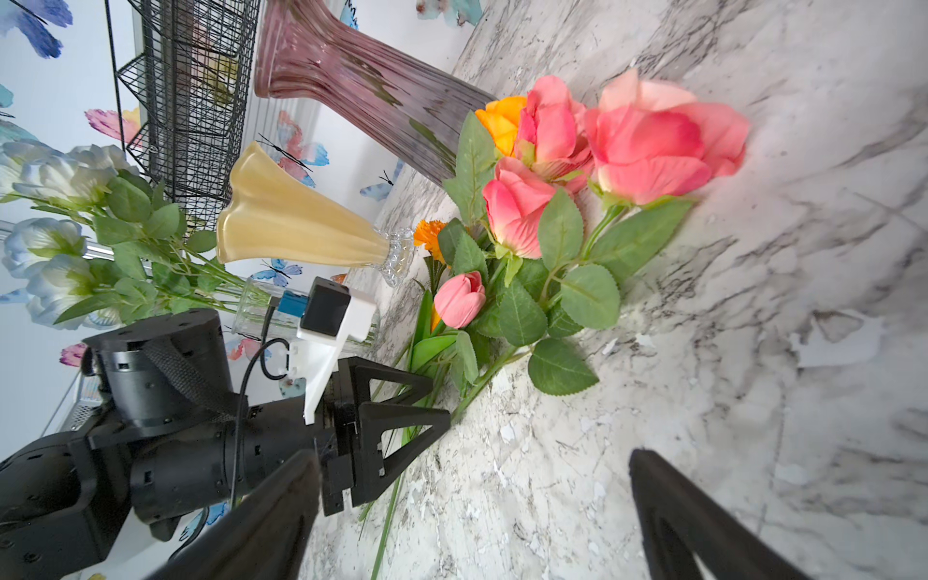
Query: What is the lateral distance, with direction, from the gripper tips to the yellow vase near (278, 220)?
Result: Left by 0.223 meters.
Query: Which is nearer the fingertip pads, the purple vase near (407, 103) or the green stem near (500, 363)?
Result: The green stem.
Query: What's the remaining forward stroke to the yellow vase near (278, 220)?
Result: 0.308 meters.
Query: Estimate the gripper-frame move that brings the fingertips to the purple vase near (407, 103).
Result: Left by 0.056 meters / up by 0.096 meters / forward by 0.265 meters.
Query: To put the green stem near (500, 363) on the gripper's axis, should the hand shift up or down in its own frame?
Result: Down.
